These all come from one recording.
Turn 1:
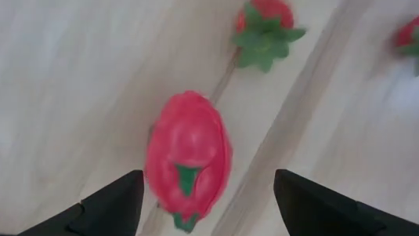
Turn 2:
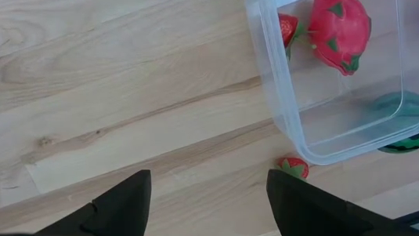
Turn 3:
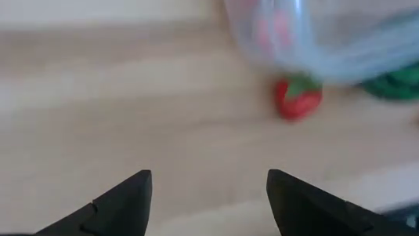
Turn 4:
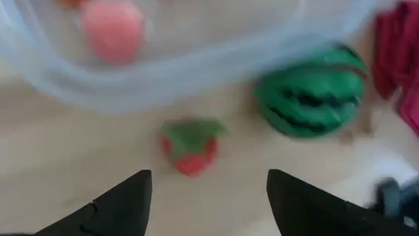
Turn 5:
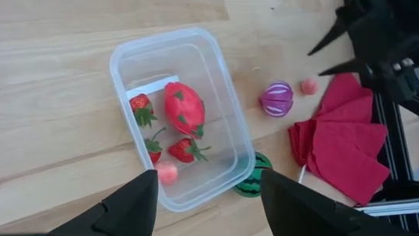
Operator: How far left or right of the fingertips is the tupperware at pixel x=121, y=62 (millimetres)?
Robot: left 74
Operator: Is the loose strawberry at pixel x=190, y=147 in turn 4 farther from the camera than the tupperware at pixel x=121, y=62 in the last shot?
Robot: nope
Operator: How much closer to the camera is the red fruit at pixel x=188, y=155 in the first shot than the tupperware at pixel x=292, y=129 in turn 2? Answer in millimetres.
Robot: 166
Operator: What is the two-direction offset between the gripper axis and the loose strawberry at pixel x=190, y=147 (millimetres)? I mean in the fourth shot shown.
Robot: left 9, up 5
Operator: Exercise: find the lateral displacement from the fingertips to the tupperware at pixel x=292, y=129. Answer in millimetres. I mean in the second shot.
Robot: right 105
